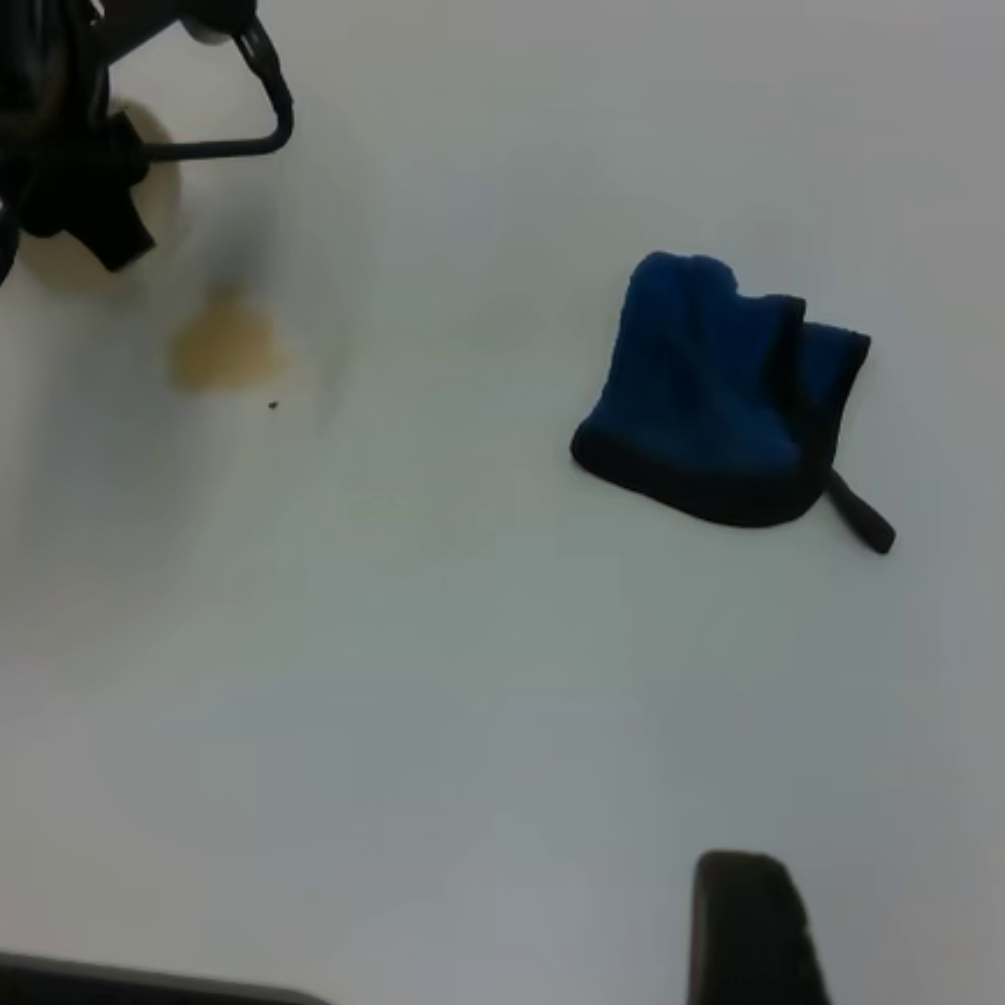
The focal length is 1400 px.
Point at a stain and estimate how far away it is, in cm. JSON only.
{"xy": [225, 350], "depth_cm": 61.9}
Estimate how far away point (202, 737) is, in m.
0.52
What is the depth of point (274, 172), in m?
0.68
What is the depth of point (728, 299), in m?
0.60
